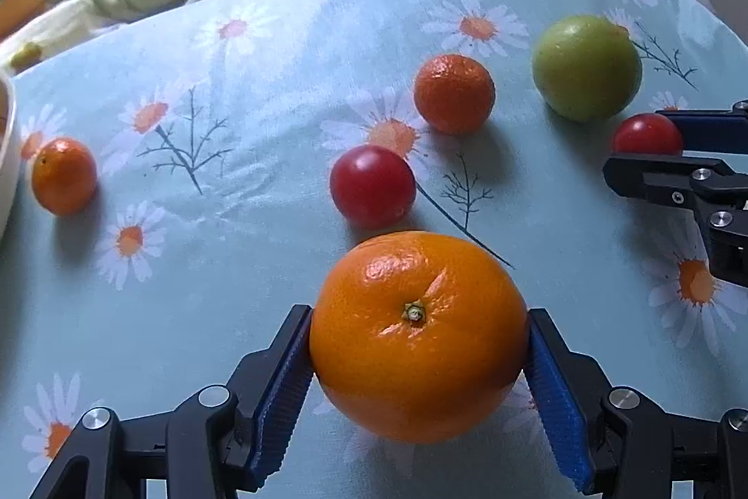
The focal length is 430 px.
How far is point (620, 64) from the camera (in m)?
0.167
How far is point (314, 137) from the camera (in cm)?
18.9
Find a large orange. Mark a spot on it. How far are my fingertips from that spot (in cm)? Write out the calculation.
Where the fingertips would meet: at (420, 317), depth ≈ 13.1 cm
Large orange: at (419, 335), depth ≈ 9.1 cm
Ahead = object depth - fingertip depth = 9.1 - 13.1 = -4.0 cm
Right of the fingertips ≈ 0.0 cm
Down from the fingertips ≈ -0.6 cm
Distance = √(ahead² + right² + down²) = √((-4.0)² + 0.0² + (-0.6)²) = 4.0 cm
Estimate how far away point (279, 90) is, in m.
0.202
